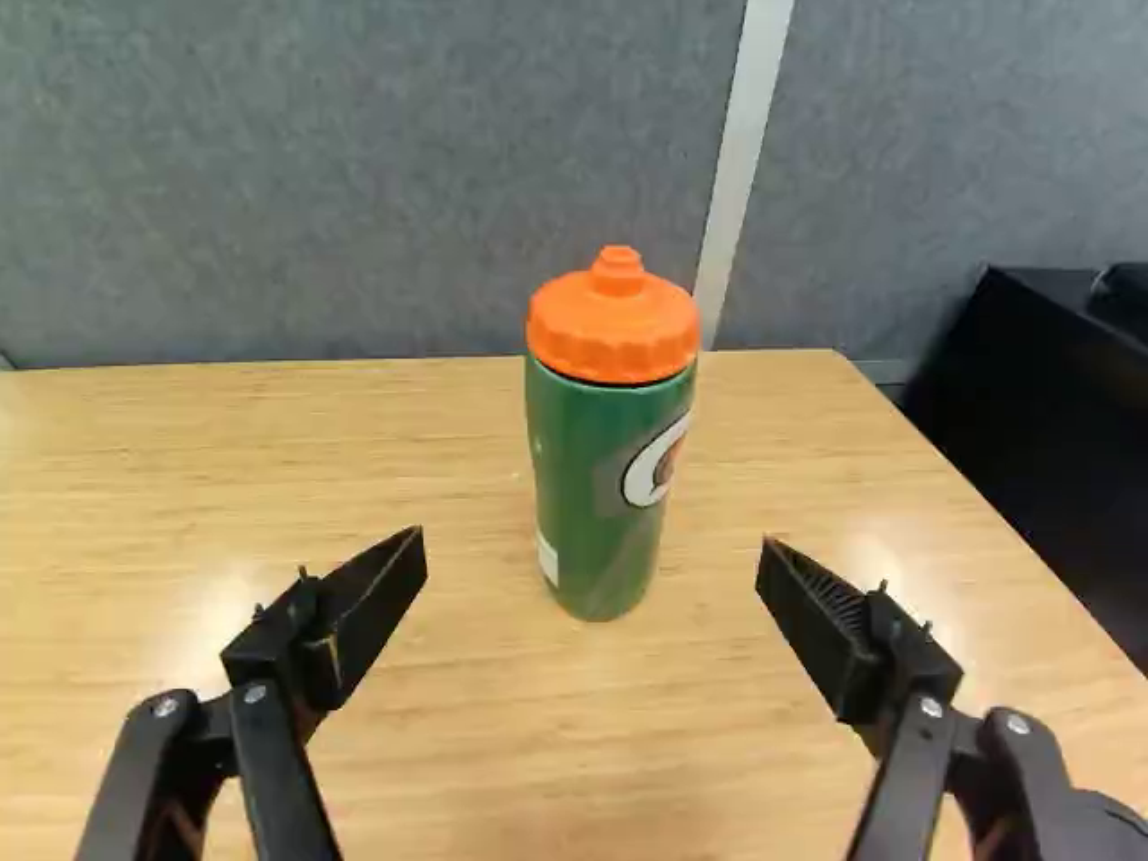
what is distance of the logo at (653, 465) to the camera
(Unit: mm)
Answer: Estimated at 192 mm.
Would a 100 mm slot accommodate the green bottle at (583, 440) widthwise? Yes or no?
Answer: yes
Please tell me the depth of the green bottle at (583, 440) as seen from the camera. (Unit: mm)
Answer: I'd estimate 178 mm.
